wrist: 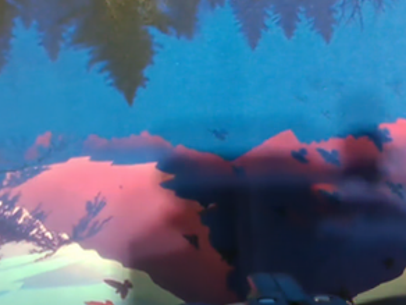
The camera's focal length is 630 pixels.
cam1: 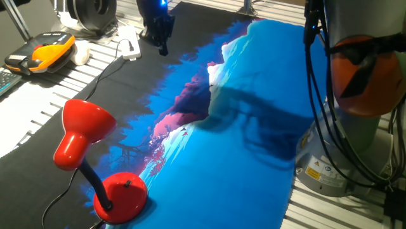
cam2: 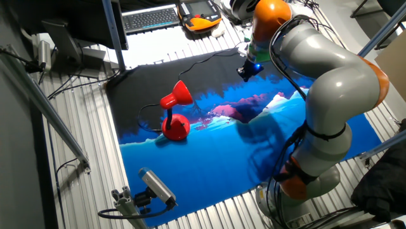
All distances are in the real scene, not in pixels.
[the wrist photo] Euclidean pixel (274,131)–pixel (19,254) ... 19.3 centimetres
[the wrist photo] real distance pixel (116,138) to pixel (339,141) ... 15.1 centimetres
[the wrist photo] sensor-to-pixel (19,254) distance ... 42.6 centimetres
